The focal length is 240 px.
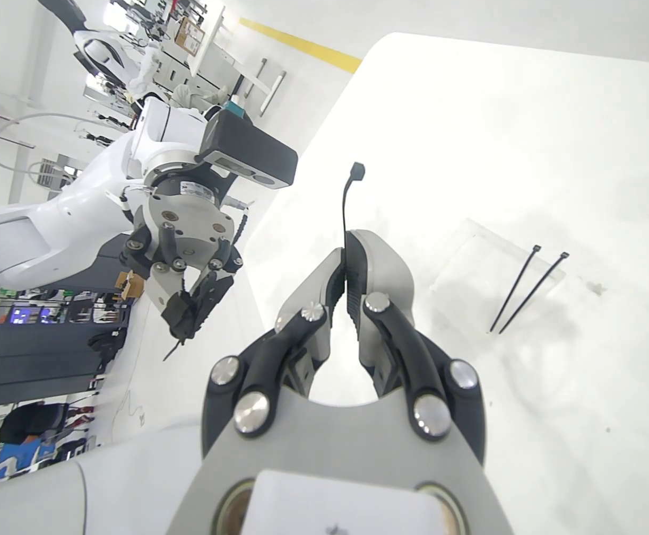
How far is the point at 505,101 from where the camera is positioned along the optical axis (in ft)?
0.799

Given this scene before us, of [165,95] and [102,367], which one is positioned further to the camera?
[102,367]

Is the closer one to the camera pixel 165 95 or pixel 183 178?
pixel 183 178

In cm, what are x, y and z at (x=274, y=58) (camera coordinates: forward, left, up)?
(250.4, 56.2, 237.2)

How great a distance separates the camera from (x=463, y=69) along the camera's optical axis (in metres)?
0.286

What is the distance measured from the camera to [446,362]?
0.236 ft

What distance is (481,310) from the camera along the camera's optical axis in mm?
241

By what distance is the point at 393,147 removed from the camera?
35.8 cm

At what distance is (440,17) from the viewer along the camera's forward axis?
1098 millimetres

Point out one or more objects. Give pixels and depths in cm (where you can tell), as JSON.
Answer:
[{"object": "clear sheet", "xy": [472, 259]}, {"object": "table", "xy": [461, 115], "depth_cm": 28.1}, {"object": "thin black zip tie", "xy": [357, 171]}]

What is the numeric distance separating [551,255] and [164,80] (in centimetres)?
403.4

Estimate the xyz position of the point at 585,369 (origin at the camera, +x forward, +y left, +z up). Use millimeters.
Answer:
(184, -214, -83)

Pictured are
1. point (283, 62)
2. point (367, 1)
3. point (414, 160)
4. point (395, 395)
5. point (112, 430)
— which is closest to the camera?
point (395, 395)

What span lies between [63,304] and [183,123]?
18.024ft

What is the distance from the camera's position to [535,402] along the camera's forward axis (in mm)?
204

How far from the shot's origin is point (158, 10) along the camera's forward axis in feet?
14.222

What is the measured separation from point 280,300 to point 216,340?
2.070m

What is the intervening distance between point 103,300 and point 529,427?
5.694m
